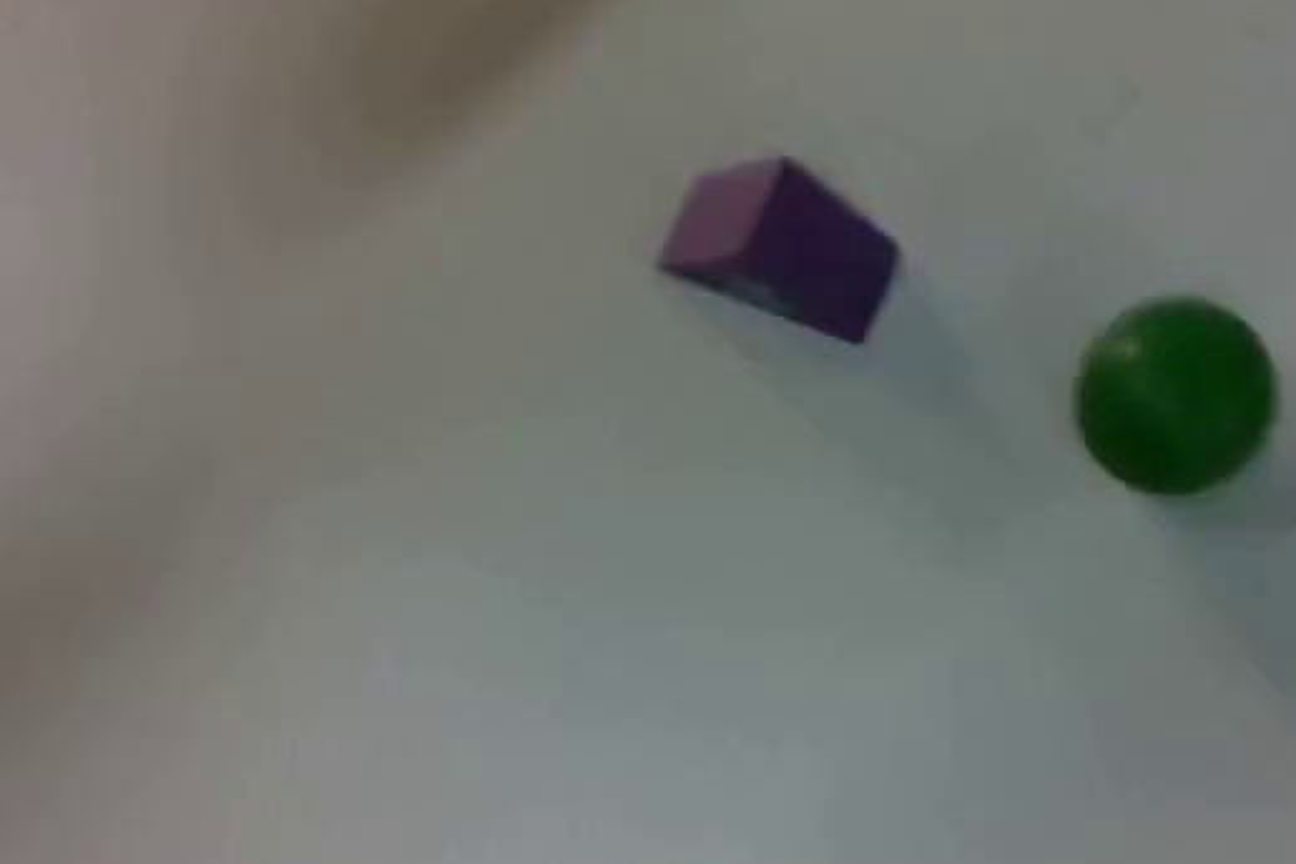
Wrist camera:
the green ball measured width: 4.4cm.
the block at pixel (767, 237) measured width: 3.4cm.
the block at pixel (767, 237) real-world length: 5.7cm.
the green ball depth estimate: 33.9cm.
